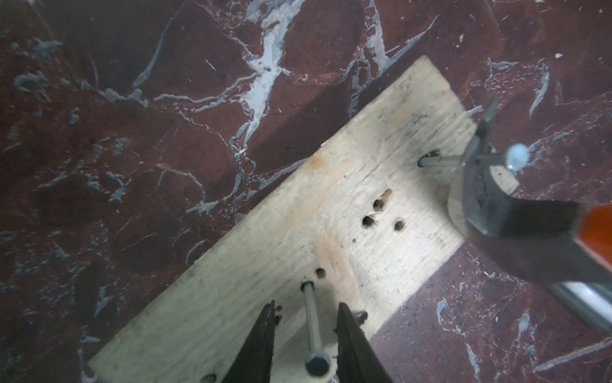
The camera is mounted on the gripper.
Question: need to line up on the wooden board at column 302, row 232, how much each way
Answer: left 0.1 centimetres and up 2.7 centimetres

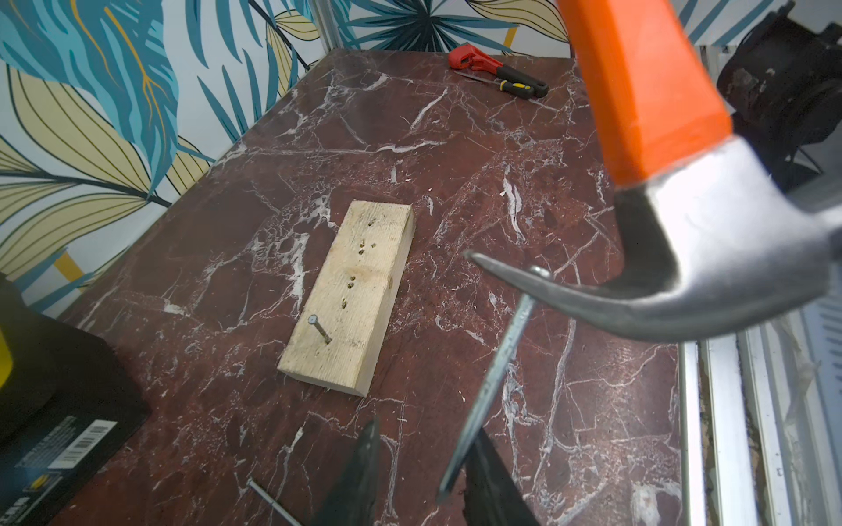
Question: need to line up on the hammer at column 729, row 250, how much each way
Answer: right 6.8 centimetres and up 6.1 centimetres

